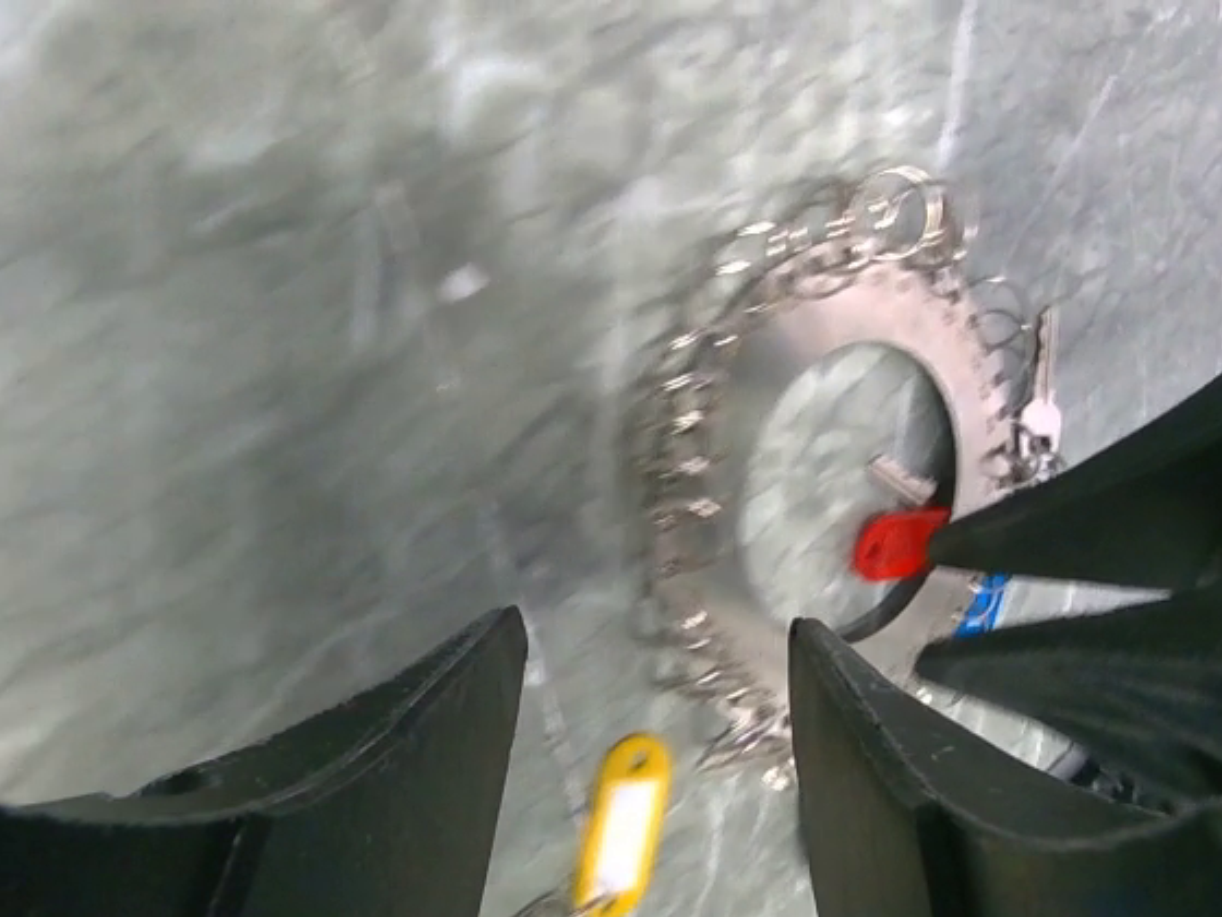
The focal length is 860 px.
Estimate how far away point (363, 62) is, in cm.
14.2
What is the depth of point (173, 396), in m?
0.136
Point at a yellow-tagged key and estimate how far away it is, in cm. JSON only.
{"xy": [618, 839], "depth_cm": 21.3}
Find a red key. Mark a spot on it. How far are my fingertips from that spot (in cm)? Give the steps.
Where the fingertips would meet: at (652, 631), depth: about 14.9 cm
Red key: at (891, 546), depth: about 25.5 cm
Ahead = object depth - fingertip depth = 25.5 - 14.9 = 10.6 cm
Right of the fingertips: about 6.7 cm
Down from the fingertips: about -1.2 cm
Straight-line distance = sqrt(ahead^2 + right^2 + down^2) = sqrt(10.6^2 + 6.7^2 + (-1.2)^2) = 12.6 cm
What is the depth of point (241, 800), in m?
0.070
